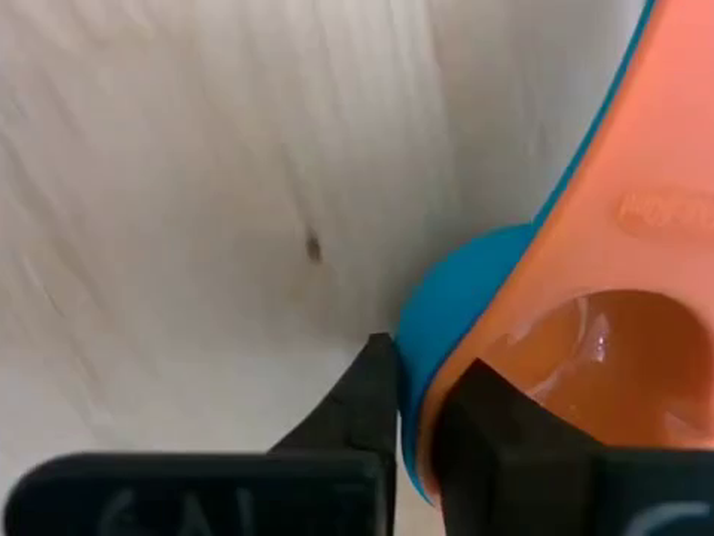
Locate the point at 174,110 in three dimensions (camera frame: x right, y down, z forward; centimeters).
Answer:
(-3.3, -2.9, 8.9)

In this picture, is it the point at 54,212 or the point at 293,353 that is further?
the point at 293,353

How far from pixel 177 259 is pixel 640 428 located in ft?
0.34

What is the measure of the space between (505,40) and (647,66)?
0.04 m

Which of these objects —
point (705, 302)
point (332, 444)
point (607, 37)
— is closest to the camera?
point (332, 444)

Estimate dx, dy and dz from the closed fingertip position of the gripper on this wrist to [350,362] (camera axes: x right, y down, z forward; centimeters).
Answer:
(-1.2, 0.3, 0.7)

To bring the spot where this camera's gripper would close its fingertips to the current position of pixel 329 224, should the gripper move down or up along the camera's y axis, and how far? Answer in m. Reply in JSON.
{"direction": "up", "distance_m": 0.028}

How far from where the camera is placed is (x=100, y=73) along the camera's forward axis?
3.30 inches

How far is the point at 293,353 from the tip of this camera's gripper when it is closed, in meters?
0.03

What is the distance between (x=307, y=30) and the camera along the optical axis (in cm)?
8.9

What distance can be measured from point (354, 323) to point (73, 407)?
0.06 m

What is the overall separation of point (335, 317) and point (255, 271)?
2.1cm

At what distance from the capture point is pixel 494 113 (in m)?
0.10

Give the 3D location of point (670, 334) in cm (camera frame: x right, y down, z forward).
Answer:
(6.2, 1.3, 9.6)

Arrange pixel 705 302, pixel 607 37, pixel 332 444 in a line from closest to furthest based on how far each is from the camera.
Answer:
pixel 332 444, pixel 705 302, pixel 607 37

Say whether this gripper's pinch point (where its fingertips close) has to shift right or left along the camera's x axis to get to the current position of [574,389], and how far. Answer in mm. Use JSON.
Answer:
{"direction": "right", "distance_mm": 41}

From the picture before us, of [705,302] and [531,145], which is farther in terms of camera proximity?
[531,145]

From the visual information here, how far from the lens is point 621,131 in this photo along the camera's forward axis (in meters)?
0.07

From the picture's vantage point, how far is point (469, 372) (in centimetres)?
8.3

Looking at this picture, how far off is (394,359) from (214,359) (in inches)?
1.65

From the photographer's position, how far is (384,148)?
100 mm

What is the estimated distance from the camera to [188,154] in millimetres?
92

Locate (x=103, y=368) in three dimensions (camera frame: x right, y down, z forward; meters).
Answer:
(-0.054, 0.021, 0.102)

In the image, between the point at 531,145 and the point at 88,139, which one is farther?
the point at 531,145

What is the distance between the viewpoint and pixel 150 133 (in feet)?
0.29

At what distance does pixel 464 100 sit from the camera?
0.331ft
